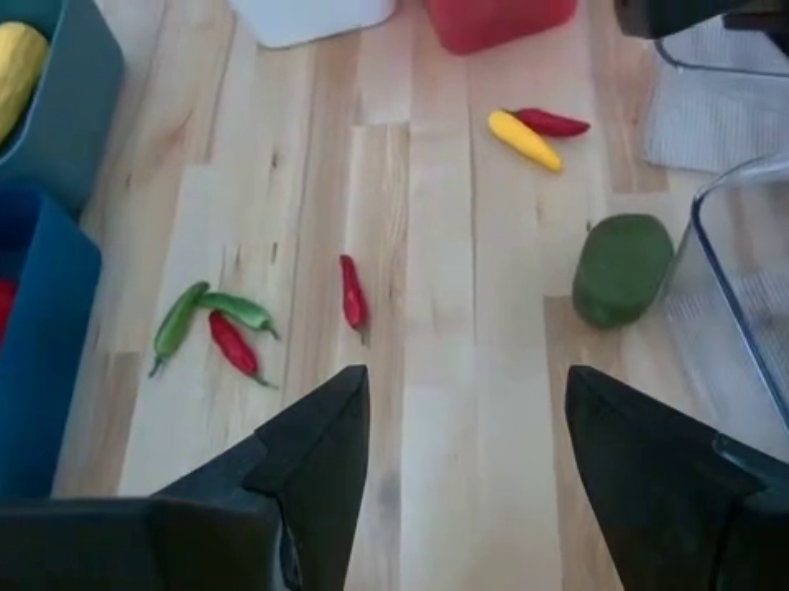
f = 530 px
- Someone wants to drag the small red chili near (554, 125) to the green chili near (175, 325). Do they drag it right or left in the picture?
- left
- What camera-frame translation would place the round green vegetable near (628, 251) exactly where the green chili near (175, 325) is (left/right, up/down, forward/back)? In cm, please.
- left by 28.1 cm; down by 4.4 cm; forward by 5.3 cm
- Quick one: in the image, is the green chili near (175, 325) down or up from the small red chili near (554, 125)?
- down
